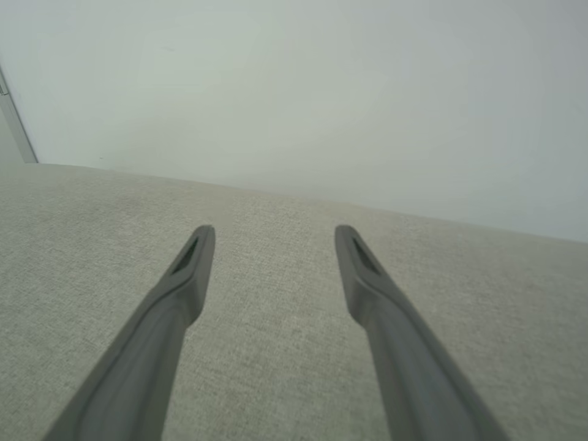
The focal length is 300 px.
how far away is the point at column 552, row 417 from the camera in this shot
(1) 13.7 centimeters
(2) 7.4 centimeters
(1) 13.7 centimeters
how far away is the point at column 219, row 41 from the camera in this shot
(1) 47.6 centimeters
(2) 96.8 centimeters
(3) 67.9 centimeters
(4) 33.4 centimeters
(1) 47.6 centimeters
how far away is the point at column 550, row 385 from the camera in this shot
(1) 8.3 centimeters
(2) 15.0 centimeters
(2) 15.0 centimeters
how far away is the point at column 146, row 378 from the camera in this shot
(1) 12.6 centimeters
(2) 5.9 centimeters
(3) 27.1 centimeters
(2) 5.9 centimeters
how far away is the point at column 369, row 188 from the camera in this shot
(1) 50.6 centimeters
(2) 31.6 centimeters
(1) 50.6 centimeters
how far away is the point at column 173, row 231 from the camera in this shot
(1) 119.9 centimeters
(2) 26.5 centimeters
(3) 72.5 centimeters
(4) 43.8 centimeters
(2) 26.5 centimeters
